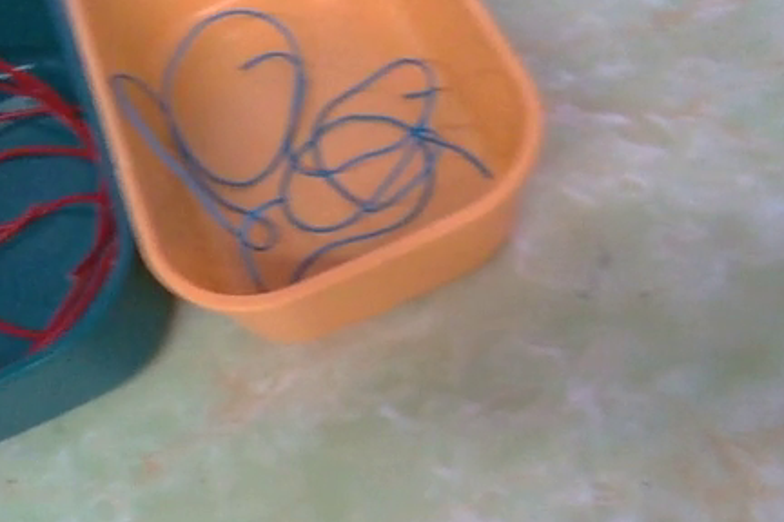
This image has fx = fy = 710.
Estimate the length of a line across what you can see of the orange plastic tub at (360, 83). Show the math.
Physical span ≈ 16.6 cm
Opposite edges: (114, 157), (506, 40)
Span in the image = sqrt((506 - 114)^2 + (157 - 40)^2) = 409 px
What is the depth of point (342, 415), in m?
0.303
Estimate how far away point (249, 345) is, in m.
0.323
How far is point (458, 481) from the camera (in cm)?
28.6
